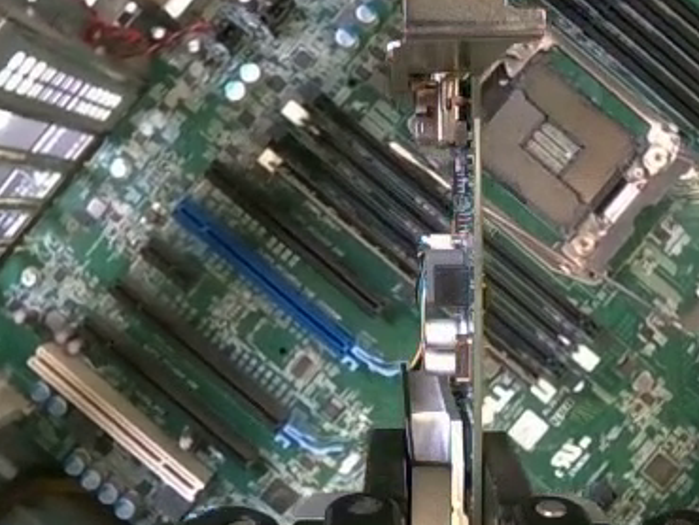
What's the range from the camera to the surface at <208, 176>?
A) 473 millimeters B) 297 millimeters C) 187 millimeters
B) 297 millimeters

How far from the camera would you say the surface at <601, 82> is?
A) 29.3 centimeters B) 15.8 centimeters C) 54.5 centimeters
A) 29.3 centimeters

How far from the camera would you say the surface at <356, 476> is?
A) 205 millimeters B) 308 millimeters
B) 308 millimeters

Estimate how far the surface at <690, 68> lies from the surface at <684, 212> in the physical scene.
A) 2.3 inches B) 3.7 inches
A) 2.3 inches

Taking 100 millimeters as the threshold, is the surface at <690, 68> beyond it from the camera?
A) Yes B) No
A) Yes

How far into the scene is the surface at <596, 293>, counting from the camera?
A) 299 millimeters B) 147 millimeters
A) 299 millimeters

